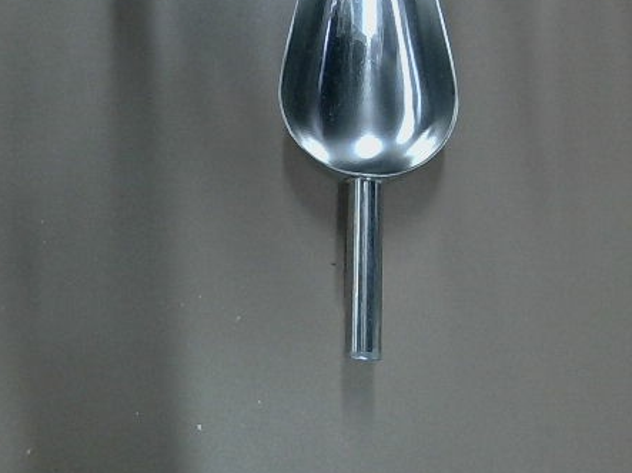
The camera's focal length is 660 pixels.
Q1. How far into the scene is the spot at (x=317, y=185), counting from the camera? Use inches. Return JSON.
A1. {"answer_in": 15.3}

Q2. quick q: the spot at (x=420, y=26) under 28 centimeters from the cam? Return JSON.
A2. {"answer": false}

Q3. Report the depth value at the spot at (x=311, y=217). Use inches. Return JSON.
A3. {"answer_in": 15.3}

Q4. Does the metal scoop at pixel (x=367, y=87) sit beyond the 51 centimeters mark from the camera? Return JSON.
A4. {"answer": false}

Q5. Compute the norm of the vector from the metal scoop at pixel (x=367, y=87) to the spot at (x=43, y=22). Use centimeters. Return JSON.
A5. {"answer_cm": 19.4}

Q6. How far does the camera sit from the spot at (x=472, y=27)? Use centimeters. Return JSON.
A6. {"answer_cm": 40.0}

